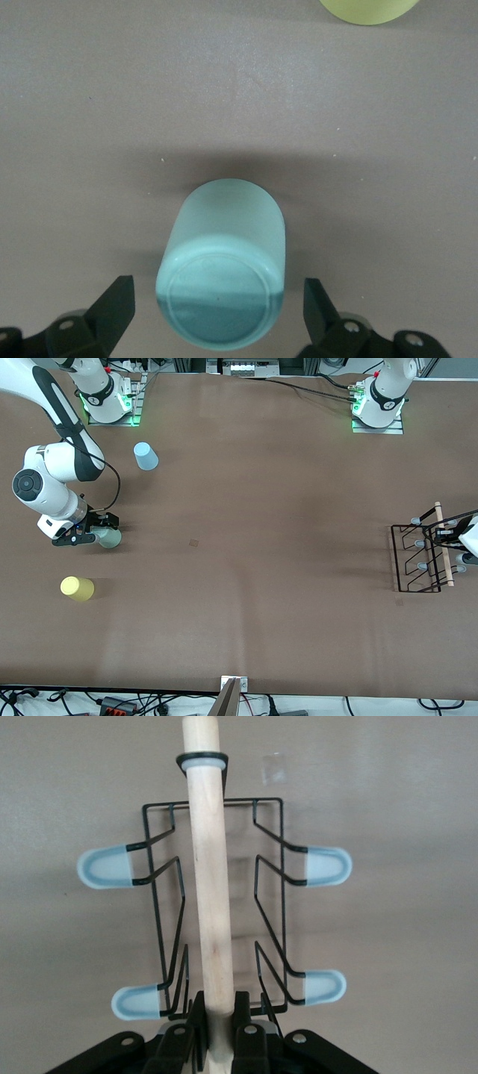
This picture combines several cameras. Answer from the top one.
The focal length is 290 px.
Would you say the pale green cup near (222,265) is less than 2 cm from the gripper's fingertips?
A: Yes
B: No

B

